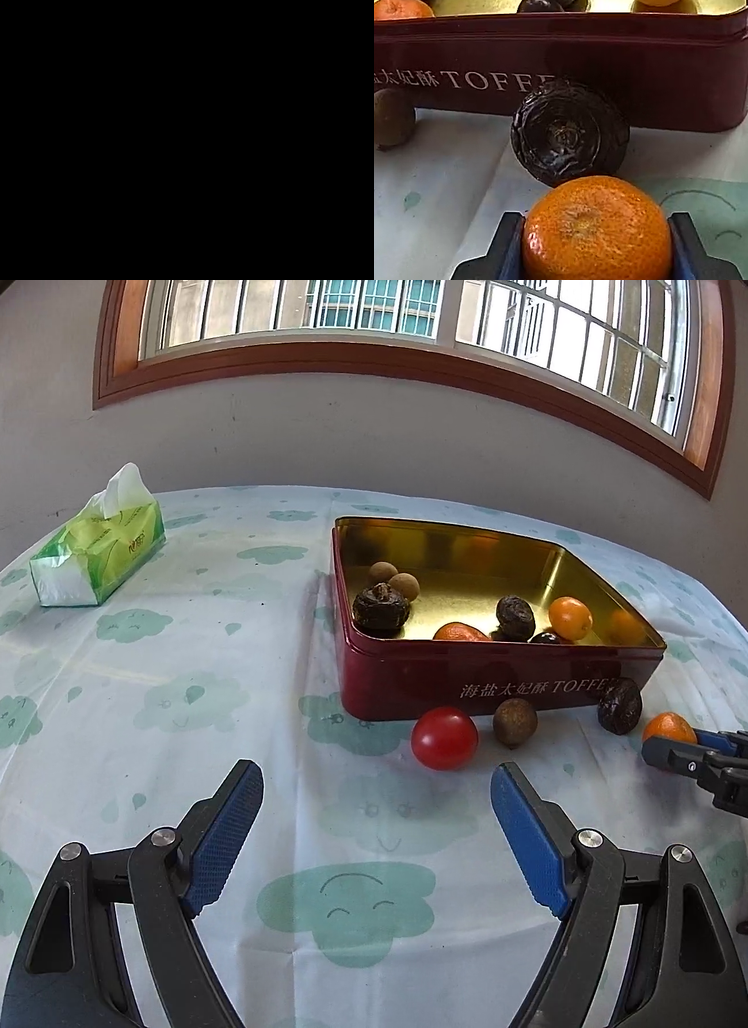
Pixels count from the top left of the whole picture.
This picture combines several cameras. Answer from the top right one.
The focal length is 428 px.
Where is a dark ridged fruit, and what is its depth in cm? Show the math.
Position in the image: (568, 132)
Endpoints: (521, 105), (618, 169)
Span in the image = √((618 - 521)² + (169 - 105)²) = 116 px
Real span ≈ 3.7 cm
Depth = focal length × real span / span in the image = 428 × 3.7 / 116 = 13.7 cm
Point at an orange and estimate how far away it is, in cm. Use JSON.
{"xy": [596, 249], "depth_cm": 9.7}
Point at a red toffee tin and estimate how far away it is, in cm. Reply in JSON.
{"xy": [668, 89], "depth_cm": 13.9}
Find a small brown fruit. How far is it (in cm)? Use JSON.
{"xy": [388, 118], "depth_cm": 16.3}
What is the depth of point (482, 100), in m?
0.169
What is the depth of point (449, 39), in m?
0.144
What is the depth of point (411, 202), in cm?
15.3
